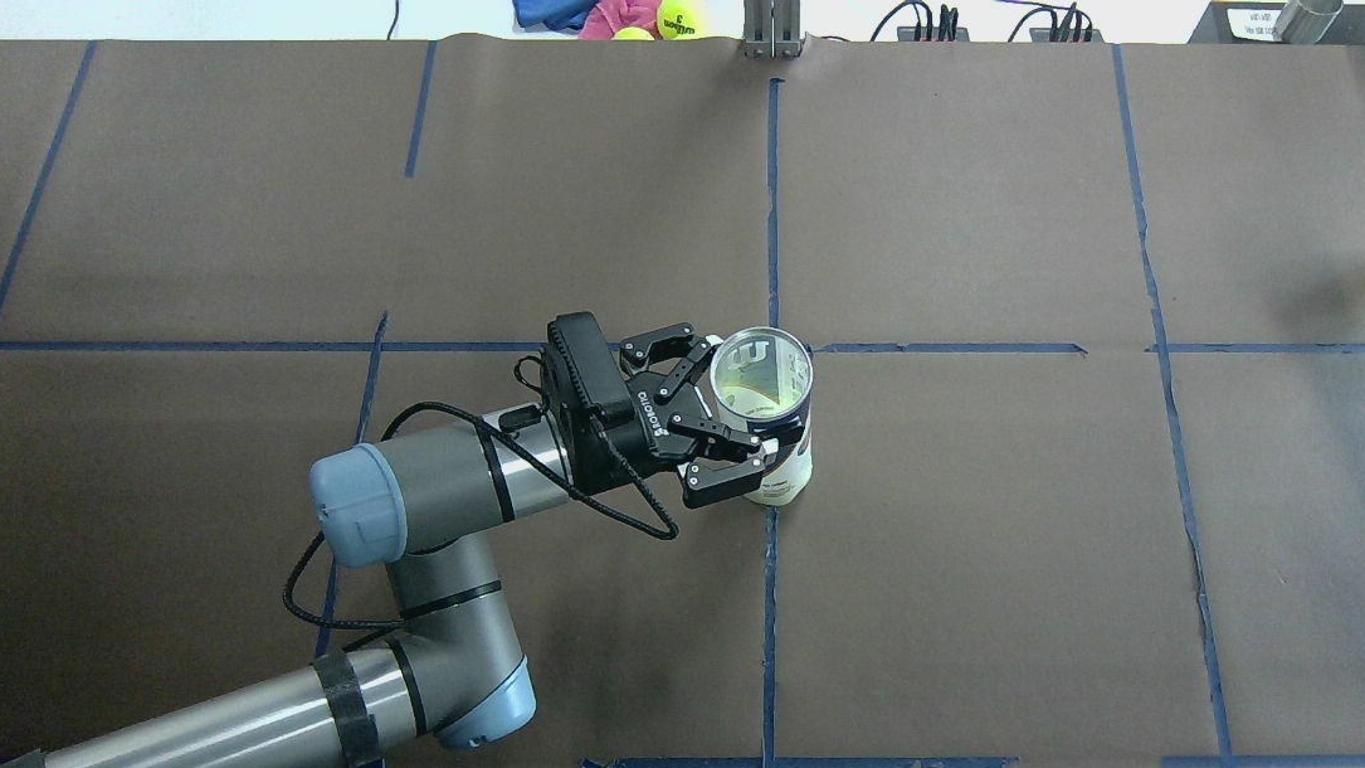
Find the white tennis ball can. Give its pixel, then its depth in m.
(764, 378), 0.740 m
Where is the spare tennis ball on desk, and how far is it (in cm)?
(677, 19), 112.1 cm
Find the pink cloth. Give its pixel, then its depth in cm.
(607, 18), 116.0 cm
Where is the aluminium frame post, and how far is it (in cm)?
(771, 28), 99.0 cm
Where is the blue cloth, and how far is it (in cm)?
(565, 15), 117.2 cm
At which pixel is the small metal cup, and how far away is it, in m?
(1297, 20), 1.075 m
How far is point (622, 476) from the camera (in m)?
0.616
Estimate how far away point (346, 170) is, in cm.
97.3
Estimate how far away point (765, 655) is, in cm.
78.8
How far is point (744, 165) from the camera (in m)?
0.977
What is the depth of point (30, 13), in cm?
116.9
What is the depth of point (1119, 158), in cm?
98.3
